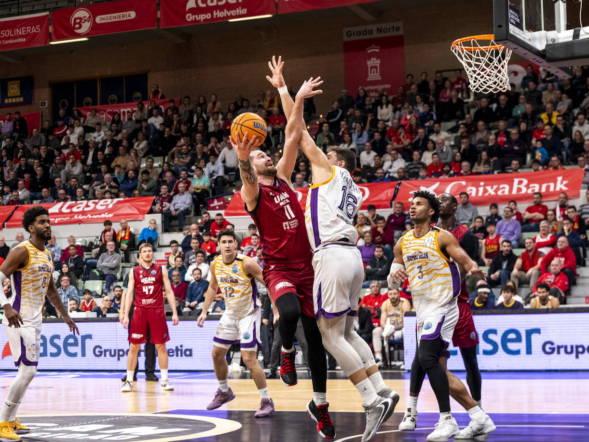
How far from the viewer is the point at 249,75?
27.8m

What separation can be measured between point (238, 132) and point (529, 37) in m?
3.32

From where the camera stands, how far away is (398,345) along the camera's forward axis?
49.4 ft

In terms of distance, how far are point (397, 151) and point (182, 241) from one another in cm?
625

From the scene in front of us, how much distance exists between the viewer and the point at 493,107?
2081 cm

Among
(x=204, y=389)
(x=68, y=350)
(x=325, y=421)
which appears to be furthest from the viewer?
(x=68, y=350)

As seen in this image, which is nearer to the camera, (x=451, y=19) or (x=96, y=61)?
(x=451, y=19)

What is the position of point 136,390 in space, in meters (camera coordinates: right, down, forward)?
(-2.54, 2.72, 12.43)

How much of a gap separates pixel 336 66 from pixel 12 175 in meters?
11.5

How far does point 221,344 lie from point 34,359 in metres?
2.44

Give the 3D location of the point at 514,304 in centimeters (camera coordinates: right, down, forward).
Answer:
(394, 149, 1386)

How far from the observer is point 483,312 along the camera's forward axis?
1348cm

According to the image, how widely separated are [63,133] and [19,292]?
2129 centimetres

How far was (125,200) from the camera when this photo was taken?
2192 cm

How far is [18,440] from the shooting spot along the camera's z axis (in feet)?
23.9

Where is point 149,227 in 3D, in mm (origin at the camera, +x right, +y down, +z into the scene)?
(-3925, 176, 20966)

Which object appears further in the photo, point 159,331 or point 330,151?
point 159,331

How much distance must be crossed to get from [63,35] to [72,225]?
7.32m

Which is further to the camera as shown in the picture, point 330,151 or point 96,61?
point 96,61

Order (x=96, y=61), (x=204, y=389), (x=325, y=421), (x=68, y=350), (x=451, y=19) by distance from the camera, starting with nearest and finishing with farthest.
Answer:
(x=325, y=421) < (x=204, y=389) < (x=68, y=350) < (x=451, y=19) < (x=96, y=61)

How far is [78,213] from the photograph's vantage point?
22283 millimetres

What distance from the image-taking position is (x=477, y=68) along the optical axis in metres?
12.5

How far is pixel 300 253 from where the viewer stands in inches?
265
